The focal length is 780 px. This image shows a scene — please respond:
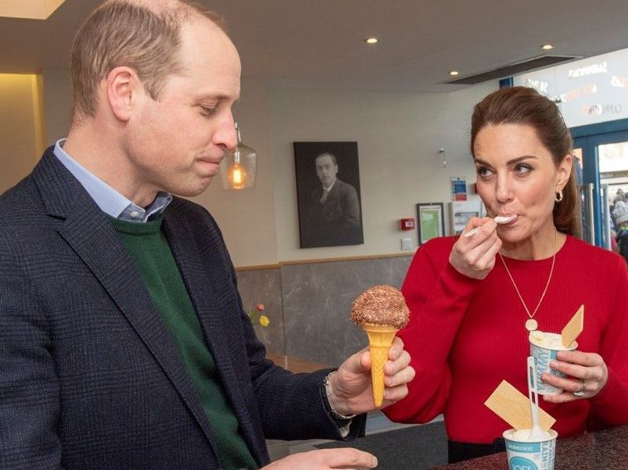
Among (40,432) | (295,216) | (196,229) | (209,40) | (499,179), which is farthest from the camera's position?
(295,216)

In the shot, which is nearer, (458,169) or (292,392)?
(292,392)

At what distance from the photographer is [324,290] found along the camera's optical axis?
809cm

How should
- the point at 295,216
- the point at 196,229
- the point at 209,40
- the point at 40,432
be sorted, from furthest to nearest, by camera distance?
1. the point at 295,216
2. the point at 196,229
3. the point at 209,40
4. the point at 40,432

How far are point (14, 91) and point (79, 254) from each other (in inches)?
246

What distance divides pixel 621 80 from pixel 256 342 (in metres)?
6.96

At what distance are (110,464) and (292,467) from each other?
12.1 inches

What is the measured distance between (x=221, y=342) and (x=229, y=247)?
5997 millimetres

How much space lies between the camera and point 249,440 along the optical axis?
1.49 meters

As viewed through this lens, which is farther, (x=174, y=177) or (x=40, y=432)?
(x=174, y=177)

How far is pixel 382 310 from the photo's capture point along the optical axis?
1.44 m

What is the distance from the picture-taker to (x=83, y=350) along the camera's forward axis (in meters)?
1.24

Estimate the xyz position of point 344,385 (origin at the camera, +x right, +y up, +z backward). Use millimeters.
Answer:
(62, -304, -1574)

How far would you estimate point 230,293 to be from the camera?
1630 mm

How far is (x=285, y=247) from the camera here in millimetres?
7990

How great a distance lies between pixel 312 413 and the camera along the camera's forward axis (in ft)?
5.40

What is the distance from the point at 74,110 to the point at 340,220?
688 centimetres

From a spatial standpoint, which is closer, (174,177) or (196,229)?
(174,177)

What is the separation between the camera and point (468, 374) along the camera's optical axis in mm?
1977

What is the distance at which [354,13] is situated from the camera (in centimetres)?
520

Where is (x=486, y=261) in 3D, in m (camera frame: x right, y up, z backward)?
(0.40, -0.06, -1.80)

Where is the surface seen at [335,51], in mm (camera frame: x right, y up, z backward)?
(180, 1510, -6388)

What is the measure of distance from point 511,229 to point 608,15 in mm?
4357
